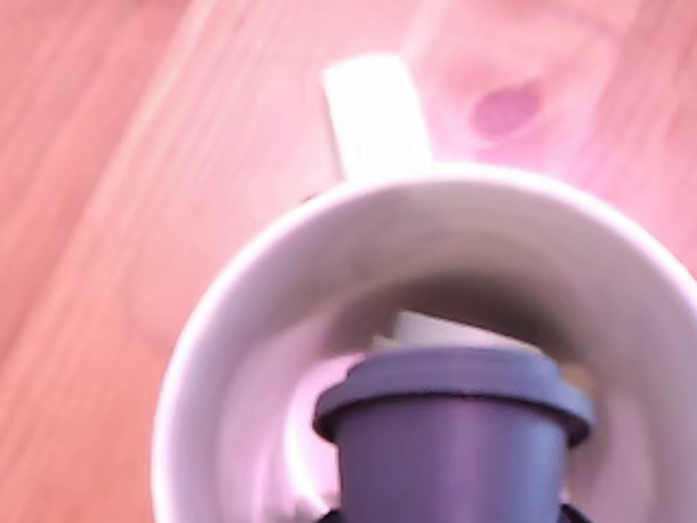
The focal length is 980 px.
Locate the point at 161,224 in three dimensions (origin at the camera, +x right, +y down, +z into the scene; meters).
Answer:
(-0.041, -0.008, 0.217)

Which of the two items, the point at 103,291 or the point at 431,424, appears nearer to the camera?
the point at 431,424

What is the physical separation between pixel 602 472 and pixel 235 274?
8.7 centimetres

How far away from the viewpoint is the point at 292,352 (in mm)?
182

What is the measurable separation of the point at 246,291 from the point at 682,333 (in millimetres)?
61

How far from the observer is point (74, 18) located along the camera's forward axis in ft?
0.745

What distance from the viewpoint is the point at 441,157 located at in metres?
0.219

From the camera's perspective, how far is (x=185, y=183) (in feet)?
0.719

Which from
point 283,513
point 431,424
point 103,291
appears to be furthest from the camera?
point 103,291

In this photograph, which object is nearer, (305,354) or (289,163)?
(305,354)

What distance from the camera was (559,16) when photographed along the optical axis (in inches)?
8.89

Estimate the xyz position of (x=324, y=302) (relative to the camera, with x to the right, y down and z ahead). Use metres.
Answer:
(-0.004, 0.007, 0.174)

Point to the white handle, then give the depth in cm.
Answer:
(376, 120), 15.4 cm

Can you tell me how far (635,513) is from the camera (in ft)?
0.520

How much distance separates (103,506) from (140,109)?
8.7 cm

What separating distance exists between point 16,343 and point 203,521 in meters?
0.095

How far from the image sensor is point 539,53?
224mm

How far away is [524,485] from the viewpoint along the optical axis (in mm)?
109
